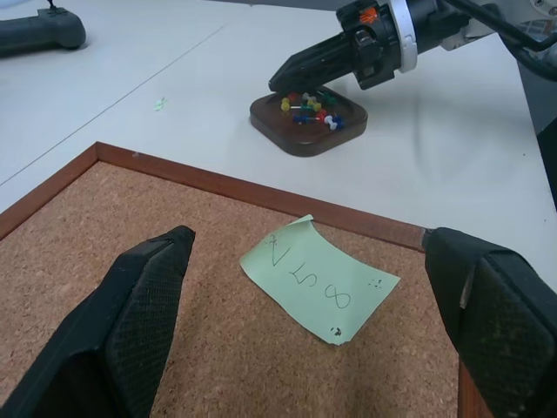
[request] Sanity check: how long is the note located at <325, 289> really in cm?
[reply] 7.0 cm
